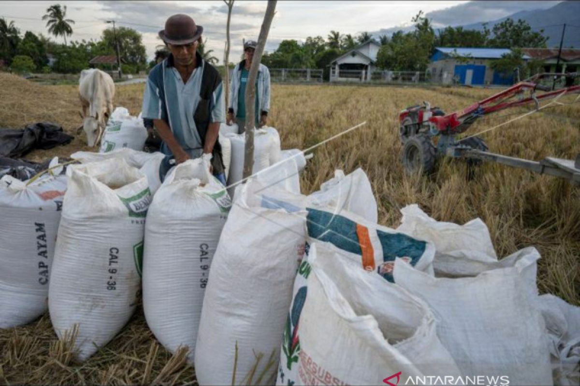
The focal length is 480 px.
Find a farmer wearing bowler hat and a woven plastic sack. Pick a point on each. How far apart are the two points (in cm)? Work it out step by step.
Farmer wearing bowler hat: at (185, 99), depth ≈ 259.5 cm
Woven plastic sack: at (97, 254), depth ≈ 194.6 cm
Gap in the image plane ≈ 78.4 cm
Depth gap = 259.5 − 194.6 = 64.9 cm
Total distance = √(gap in the image plane² + depth gap²) = √(78.4² + 64.9²) = 101.8 cm
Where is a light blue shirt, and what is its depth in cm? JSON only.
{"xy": [181, 105], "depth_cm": 260.6}
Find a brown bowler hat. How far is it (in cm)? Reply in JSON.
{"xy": [180, 30], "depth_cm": 238.0}
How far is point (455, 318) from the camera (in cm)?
150.4
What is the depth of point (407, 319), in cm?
141.6
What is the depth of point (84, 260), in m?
1.946
